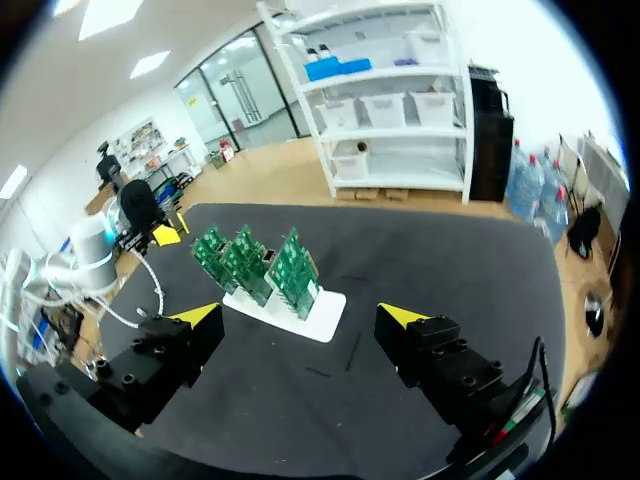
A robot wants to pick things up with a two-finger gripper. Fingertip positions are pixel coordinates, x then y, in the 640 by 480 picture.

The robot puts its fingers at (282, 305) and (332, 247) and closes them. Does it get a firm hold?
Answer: No

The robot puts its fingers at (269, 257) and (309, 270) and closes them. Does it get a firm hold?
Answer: Yes

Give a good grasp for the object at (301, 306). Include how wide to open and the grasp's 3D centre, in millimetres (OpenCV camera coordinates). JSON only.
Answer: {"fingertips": [[264, 292], [312, 240]], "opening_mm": 83, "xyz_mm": [-19, 36, 233]}

